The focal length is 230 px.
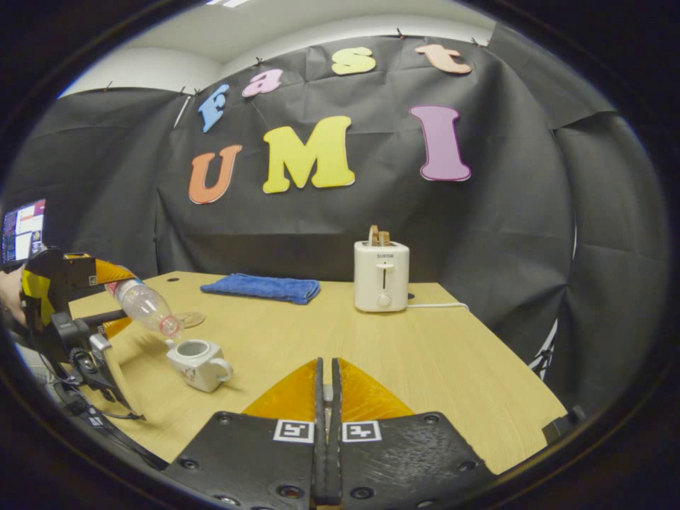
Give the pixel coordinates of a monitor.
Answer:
(22, 230)

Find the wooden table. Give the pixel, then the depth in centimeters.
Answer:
[428,361], 27.8 centimeters

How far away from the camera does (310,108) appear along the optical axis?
2.316ft

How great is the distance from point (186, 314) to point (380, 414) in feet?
1.71

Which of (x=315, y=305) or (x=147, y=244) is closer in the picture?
(x=315, y=305)

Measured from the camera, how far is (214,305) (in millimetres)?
511

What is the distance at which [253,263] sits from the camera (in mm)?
821

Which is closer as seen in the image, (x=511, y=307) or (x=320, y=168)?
(x=511, y=307)

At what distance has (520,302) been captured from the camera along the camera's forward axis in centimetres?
51.1

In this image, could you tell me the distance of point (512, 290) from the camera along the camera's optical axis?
0.53 m

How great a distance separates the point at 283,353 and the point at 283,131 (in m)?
0.86

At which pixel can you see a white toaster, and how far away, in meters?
[380,275], 0.474 meters

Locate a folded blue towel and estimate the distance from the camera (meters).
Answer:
(261, 287), 0.613 meters

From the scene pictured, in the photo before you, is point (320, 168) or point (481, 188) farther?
point (320, 168)

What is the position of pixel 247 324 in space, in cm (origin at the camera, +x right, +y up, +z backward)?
(-19.1, -16.4, -41.8)

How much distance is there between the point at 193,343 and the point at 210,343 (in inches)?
1.01

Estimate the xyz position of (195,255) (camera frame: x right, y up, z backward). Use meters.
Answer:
(-0.673, 0.003, -0.892)

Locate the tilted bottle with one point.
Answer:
[148,308]

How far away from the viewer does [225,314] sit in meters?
0.46

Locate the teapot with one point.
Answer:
[197, 363]

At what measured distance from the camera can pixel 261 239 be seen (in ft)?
2.62

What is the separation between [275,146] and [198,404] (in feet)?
3.00

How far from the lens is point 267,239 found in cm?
79.3
